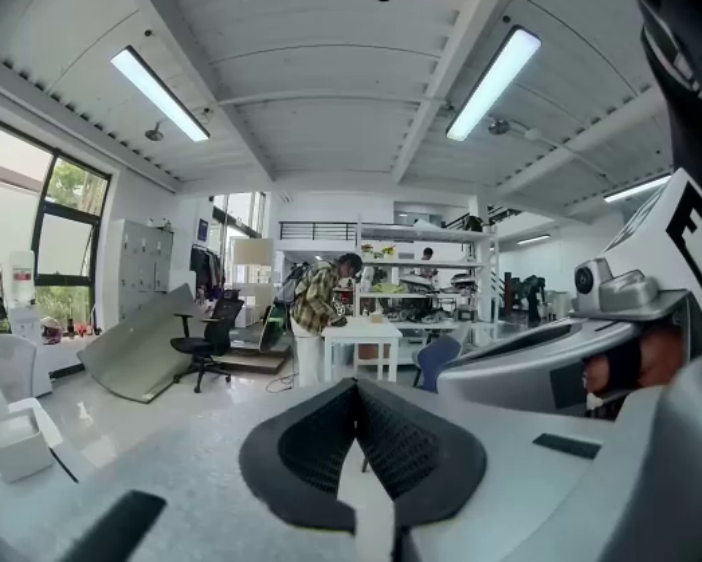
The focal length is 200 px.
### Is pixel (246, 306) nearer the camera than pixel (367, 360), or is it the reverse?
Pixel (367, 360) is closer.

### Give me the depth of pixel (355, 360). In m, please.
Maybe 2.43 m.

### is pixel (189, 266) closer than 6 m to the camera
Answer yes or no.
yes

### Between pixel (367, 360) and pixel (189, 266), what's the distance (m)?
Approximately 3.26 m.

